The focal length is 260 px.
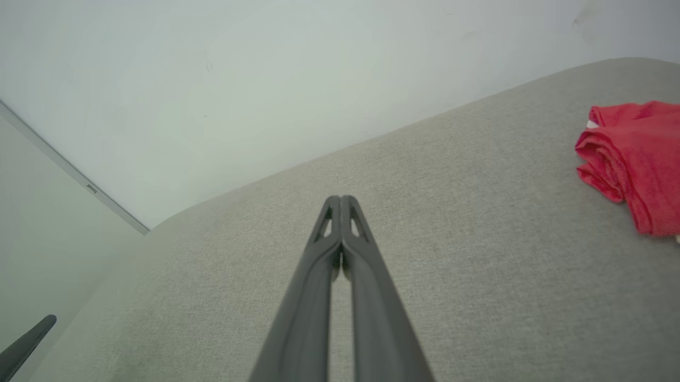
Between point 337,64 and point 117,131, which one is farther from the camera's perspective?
point 117,131

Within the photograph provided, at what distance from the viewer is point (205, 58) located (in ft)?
1.99

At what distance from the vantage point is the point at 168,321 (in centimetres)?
32.8

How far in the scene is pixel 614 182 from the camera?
200 millimetres

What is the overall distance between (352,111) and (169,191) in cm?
71.4

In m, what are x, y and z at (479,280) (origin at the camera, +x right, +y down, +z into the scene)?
(0.111, 0.073, 0.203)

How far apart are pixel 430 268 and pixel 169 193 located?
97.1cm

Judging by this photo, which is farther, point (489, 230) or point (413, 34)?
point (413, 34)

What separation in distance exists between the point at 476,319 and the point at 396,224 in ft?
0.38

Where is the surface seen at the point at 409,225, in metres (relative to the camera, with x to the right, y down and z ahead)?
(0.074, 0.039, 0.271)

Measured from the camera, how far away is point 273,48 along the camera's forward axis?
572mm

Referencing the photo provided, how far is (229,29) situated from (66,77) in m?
0.54

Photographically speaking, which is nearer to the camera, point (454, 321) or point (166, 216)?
point (454, 321)

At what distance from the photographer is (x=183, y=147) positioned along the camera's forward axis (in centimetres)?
77.8

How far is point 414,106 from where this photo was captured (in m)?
0.61

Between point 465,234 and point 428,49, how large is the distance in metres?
0.45

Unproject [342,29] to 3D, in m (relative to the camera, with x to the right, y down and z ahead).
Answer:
(0.006, -0.331, 0.536)

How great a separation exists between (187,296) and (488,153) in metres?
0.43

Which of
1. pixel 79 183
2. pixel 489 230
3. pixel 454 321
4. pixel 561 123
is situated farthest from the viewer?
pixel 79 183

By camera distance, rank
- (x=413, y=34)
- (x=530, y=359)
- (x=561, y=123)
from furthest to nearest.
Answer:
(x=413, y=34), (x=561, y=123), (x=530, y=359)

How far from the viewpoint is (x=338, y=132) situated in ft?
2.22

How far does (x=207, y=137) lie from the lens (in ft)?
2.43

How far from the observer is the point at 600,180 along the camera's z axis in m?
0.21
